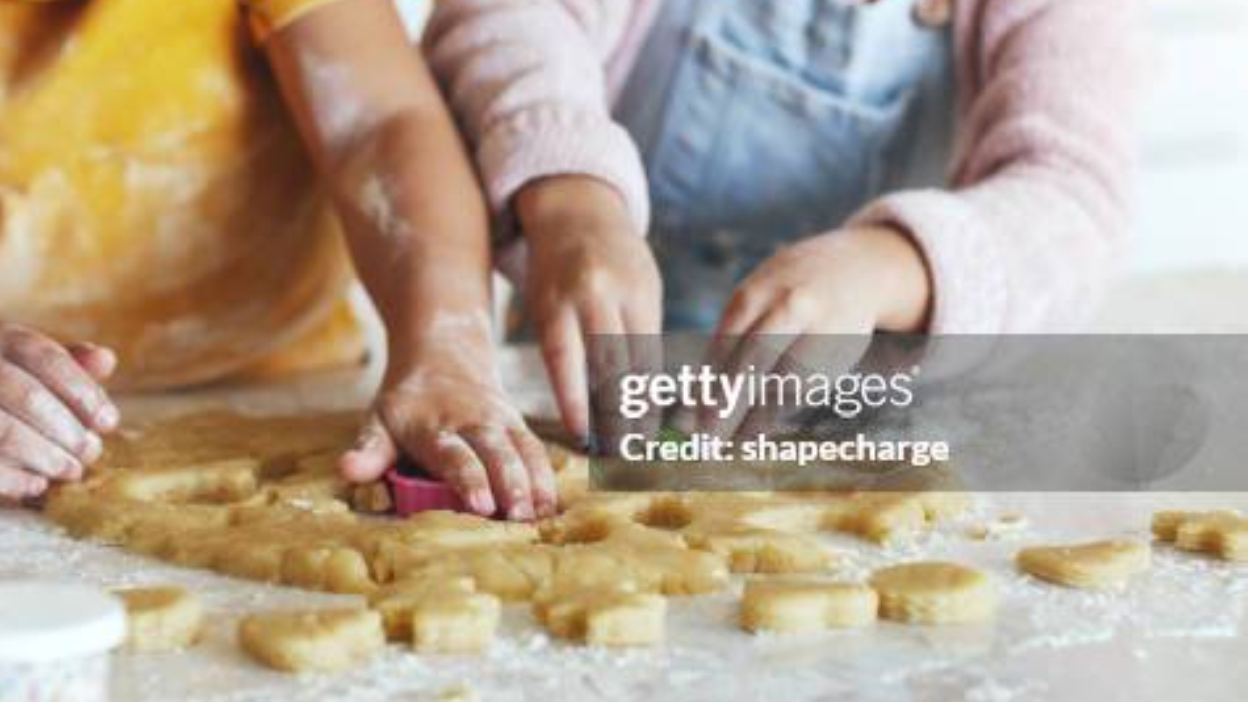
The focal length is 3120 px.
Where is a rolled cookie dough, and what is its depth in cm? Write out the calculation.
Pixel: (340, 548)
Edge pixels: (48, 500), (947, 516)
Size in pixels = sqrt((947 - 48)**2 + (516 - 500)**2) = 899 px
Real size ~ 40.7 cm
Depth = focal length * real size / size in pixels = 3120 * 40.7 / 899 = 141.3 cm
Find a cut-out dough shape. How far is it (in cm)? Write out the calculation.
Pixel: (311, 640)
Edge pixels: (237, 640), (382, 637)
Size in pixels = sqrt((382 - 237)**2 + (640 - 637)**2) = 145 px
Real size ~ 5.8 cm
Depth = focal length * real size / size in pixels = 3120 * 5.8 / 145 = 124.8 cm
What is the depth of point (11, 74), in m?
1.753
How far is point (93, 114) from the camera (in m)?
1.771
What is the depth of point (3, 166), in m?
1.774
